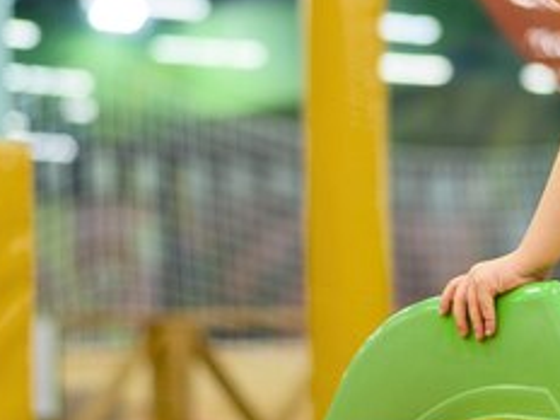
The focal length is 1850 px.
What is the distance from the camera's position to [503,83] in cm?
1383

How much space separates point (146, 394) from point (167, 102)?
3.59 metres

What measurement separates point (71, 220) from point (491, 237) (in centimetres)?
298

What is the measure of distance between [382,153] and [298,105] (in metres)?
8.90

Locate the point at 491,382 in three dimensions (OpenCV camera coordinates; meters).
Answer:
(0.18, 0.15, 1.60)

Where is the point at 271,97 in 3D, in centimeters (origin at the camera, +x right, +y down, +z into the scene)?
(-6, -74, 1212)

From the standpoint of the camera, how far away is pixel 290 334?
9949mm

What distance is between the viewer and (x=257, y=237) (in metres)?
10.6

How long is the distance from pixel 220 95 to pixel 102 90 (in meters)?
1.08

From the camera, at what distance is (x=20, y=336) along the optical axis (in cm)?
378

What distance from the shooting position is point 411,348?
168cm

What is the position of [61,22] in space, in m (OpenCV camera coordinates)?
(-1.34, -1.15, 11.41)

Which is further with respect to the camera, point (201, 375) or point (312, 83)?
point (201, 375)

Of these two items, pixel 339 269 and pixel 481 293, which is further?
pixel 339 269

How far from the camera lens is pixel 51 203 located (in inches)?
386

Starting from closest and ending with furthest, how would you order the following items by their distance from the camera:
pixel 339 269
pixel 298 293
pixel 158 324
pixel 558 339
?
1. pixel 558 339
2. pixel 339 269
3. pixel 158 324
4. pixel 298 293

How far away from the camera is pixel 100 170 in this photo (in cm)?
1010

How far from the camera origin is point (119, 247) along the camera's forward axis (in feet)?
32.5

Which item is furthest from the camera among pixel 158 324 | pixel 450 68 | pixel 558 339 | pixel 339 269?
pixel 450 68

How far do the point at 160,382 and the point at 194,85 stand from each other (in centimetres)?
640

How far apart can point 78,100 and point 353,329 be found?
7632 millimetres

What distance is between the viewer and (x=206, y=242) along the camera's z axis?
10.4m

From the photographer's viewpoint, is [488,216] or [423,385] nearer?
[423,385]
